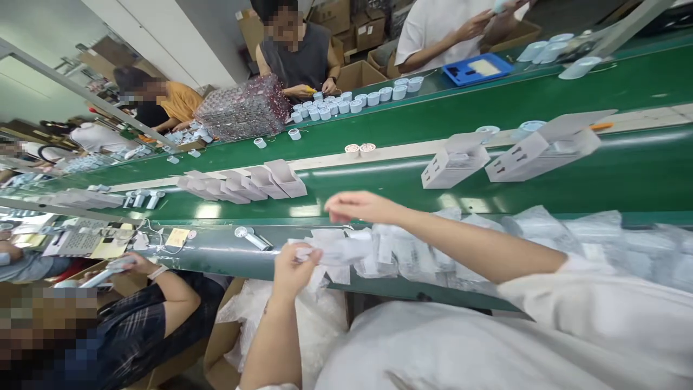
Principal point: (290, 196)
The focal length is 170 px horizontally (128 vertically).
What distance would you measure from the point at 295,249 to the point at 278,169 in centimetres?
36.3

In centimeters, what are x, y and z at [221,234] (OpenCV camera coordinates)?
(-32.5, 24.0, 80.3)

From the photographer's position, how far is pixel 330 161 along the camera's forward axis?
2.376 feet

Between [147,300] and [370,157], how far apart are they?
1.15 meters

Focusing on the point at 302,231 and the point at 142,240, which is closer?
the point at 302,231

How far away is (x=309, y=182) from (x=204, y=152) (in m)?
0.93

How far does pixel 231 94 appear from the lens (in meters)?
0.93

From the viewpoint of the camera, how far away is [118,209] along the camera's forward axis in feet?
4.11

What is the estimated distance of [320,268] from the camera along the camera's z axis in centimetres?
50.9

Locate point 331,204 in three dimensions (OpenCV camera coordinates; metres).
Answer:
(0.072, 0.019, 0.301)

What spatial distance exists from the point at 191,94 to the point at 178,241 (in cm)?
136.2

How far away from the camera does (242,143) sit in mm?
1111

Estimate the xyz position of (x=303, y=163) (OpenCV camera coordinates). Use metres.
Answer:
(0.055, -0.191, 0.757)

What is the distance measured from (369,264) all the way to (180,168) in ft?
5.20

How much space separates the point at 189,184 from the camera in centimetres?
75.9

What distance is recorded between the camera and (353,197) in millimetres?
286

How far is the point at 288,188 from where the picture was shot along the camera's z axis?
63.8 centimetres

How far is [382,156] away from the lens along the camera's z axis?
0.67 m

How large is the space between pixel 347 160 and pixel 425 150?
0.26 metres
